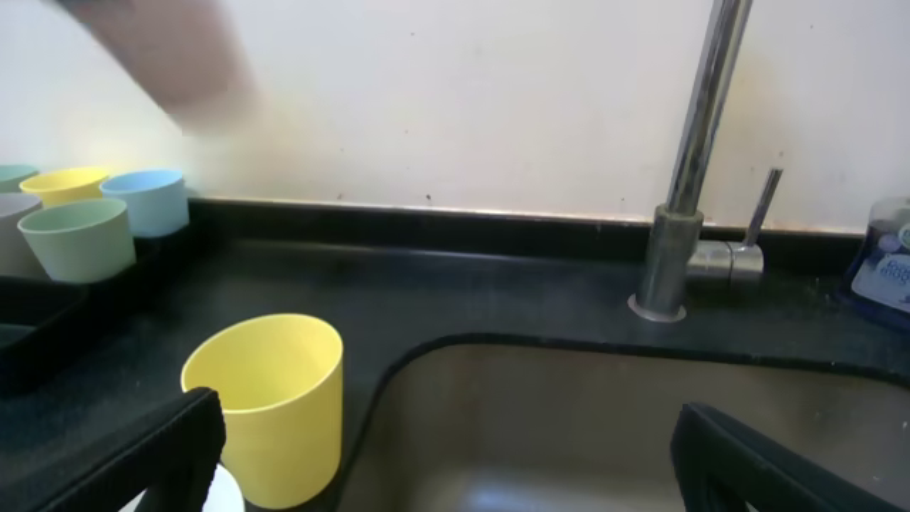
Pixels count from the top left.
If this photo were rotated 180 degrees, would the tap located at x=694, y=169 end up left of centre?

yes

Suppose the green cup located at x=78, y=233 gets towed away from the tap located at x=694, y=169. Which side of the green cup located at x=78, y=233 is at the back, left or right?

right

